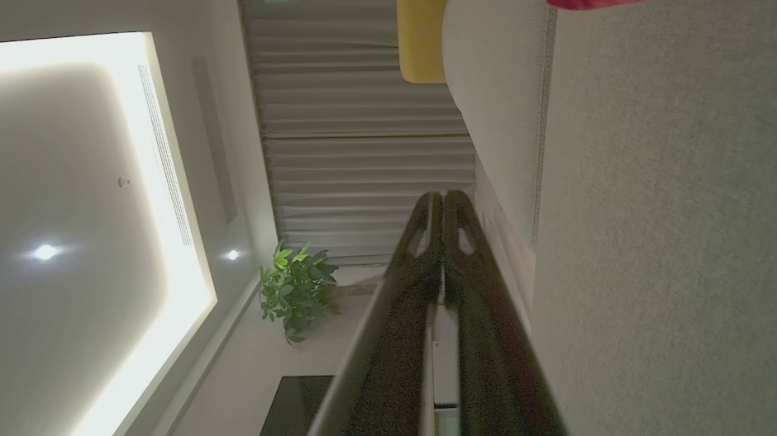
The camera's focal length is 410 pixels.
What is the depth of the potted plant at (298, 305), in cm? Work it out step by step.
Real size: about 72.9 cm
Endpoints: (298, 253), (298, 342)
Size in pixels = 342 - 253 = 89 px
Depth = focal length * real size / size in pixels = 410 * 72.9 / 89 = 335.8 cm
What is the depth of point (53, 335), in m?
2.145
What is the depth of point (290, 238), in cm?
420.5
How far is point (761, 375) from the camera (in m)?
0.147
